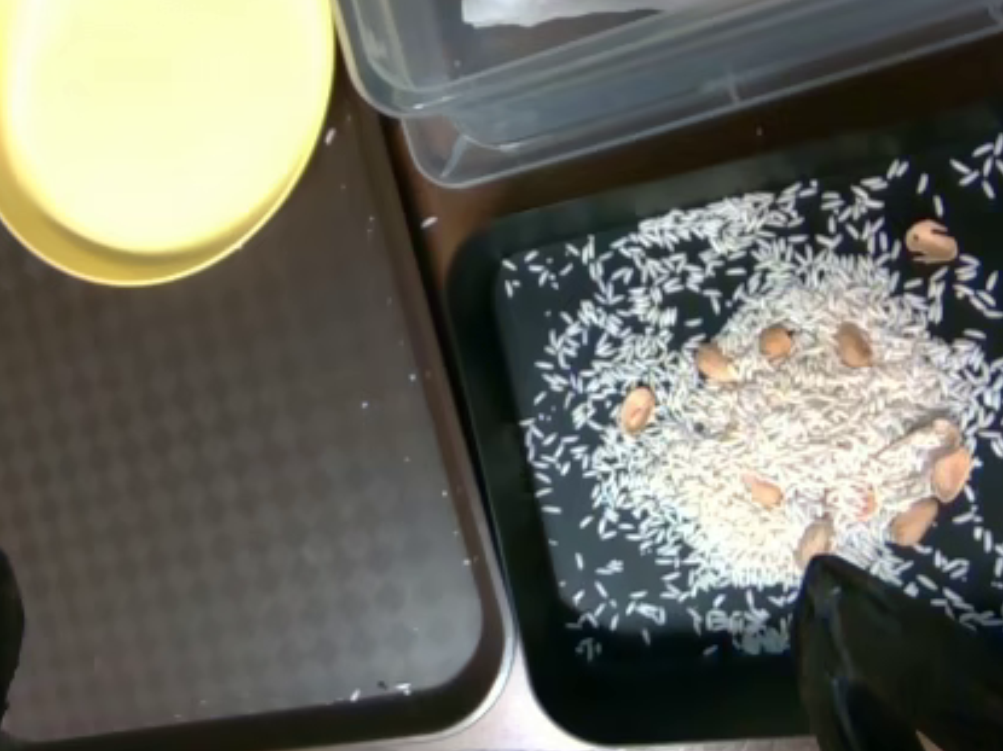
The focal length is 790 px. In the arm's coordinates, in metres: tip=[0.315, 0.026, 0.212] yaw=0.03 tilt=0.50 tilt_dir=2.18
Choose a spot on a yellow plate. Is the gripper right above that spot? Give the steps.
Yellow plate: at (148, 51)
Spot straight below the gripper: (562, 418)
Error right in the image ≈ -0.181 m
Error up in the image ≈ 0.159 m
Image right, in the arm's axes = (cos(yaw), sin(yaw)) = (cos(0.03), sin(0.03)) = (1.000, 0.030)
Image up, in the arm's axes = (-sin(yaw), cos(yaw)) = (-0.030, 1.000)
Move = error right × image right + error up × image up = -0.181 × (1.000, 0.030) + 0.159 × (-0.030, 1.000) = (-0.186, 0.154) m
Target = tip + move = (0.315, 0.026) + (-0.186, 0.154) = (0.129, 0.180) m
Length of the move = √((-0.186)² + 0.154²) = 0.241 m
Lined up (within 0.02 m)? 0.241 ≥ 0.02, so no
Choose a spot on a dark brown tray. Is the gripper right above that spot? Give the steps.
Dark brown tray: at (187, 435)
Spot straight below the gripper: (562, 418)
Error right in the image ≈ -0.164 m
Error up in the image ≈ -0.013 m
Image right, in the arm's axes = (cos(yaw), sin(yaw)) = (cos(0.03), sin(0.03)) = (1.000, 0.030)
Image up, in the arm's axes = (-sin(yaw), cos(yaw)) = (-0.030, 1.000)
Move = error right × image right + error up × image up = -0.164 × (1.000, 0.030) + (-0.013) × (-0.030, 1.000) = (-0.164, -0.018) m
Target = tip + move = (0.315, 0.026) + (-0.164, -0.018) = (0.151, 0.008) m
Length of the move = √((-0.164)² + (-0.018)²) = 0.165 m
Lined up (within 0.02 m)? 0.165 ≥ 0.02, so no
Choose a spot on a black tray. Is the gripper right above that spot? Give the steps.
Black tray: at (658, 696)
Spot straight below the gripper: (562, 418)
Error right in the image ≈ 0.037 m
Error up in the image ≈ -0.102 m
Image right, in the arm's axes = (cos(yaw), sin(yaw)) = (cos(0.03), sin(0.03)) = (1.000, 0.030)
Image up, in the arm's axes = (-sin(yaw), cos(yaw)) = (-0.030, 1.000)
Move = error right × image right + error up × image up = 0.037 × (1.000, 0.030) + (-0.102) × (-0.030, 1.000) = (0.040, -0.101) m
Target = tip + move = (0.315, 0.026) + (0.040, -0.101) = (0.355, -0.075) m
Length of the move = √(0.040² + (-0.101)²) = 0.109 m
Lined up (within 0.02 m)? 0.109 ≥ 0.02, so no
